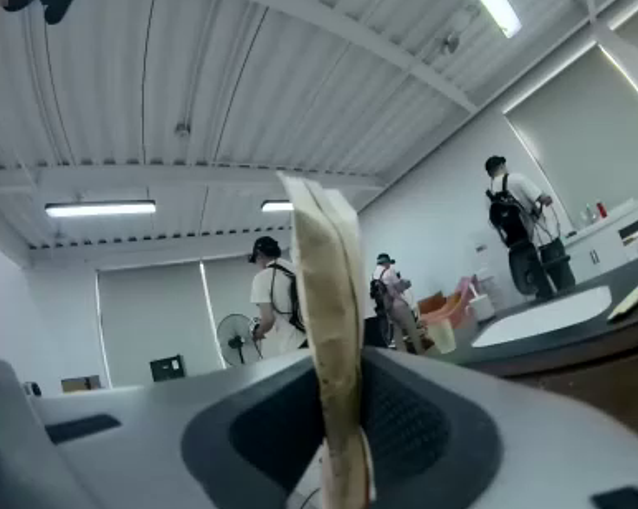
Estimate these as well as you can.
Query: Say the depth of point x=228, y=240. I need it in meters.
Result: Approximately 4.38 m.
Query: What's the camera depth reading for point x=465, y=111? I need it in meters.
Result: Roughly 2.55 m.
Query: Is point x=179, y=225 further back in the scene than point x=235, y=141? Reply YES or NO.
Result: YES
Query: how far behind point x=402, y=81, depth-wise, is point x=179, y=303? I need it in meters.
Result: 1.74 m.
